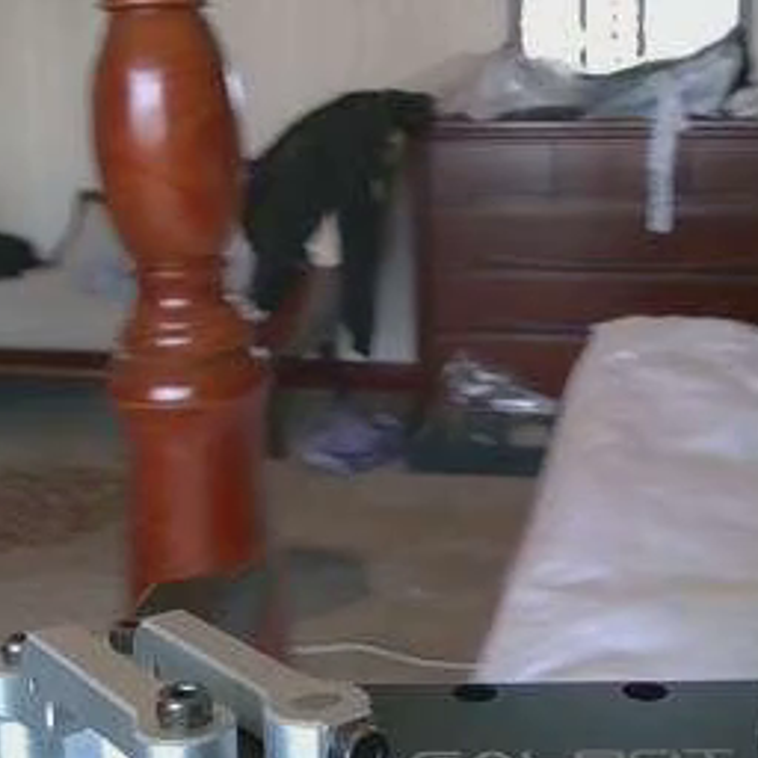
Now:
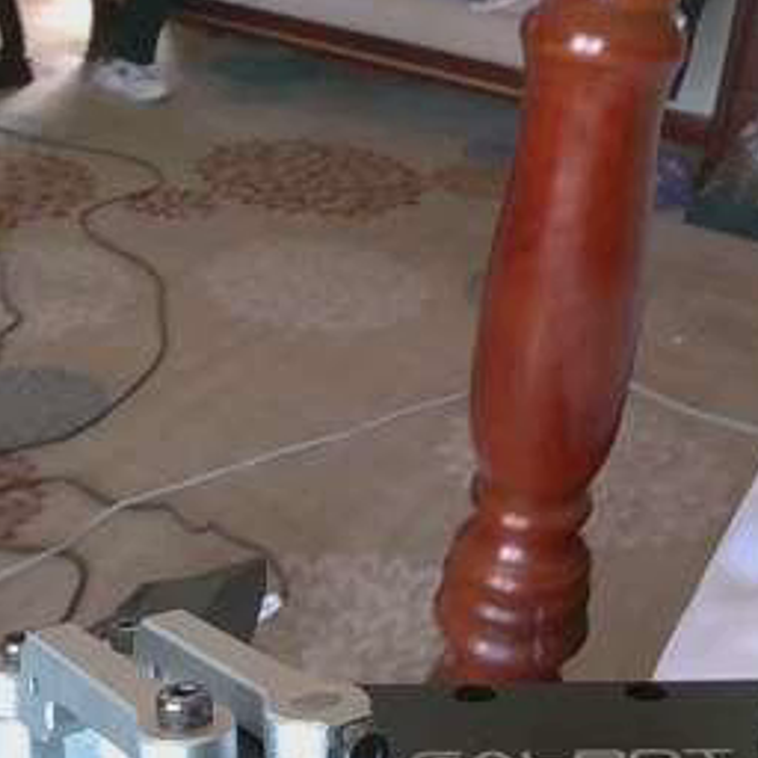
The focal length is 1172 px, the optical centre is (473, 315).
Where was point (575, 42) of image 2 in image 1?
[158, 395]
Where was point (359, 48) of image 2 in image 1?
[50, 365]
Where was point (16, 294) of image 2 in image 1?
out of view
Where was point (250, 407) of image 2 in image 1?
out of view
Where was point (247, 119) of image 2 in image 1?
out of view
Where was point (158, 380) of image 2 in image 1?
out of view
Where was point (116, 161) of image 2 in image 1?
out of view
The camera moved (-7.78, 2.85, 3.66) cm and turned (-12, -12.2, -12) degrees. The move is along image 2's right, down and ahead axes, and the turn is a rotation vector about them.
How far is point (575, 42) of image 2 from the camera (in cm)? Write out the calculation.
Match in image 1: (158, 395)
Lens distortion: small
Corrected for the turn = (158, 395) rotated by (12, 12.2, 12) degrees = (428, 110)
Shift in x = 428 - 575 = -147 px
Pixels from centre = 428 - 473 = -45 px
Depth = (focal length * move right - pixels from centre * move ahead) / shift = (1172 * (-7.78) - (-45) * 3.66) / (-147) = (-9118.16 - (-164.7)) / (-147) = -8953.46 / (-147) = 60.9 cm
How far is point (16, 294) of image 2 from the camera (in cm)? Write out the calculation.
Match in image 1: out of view, so can't triangulate
Depth: about 211.9 cm
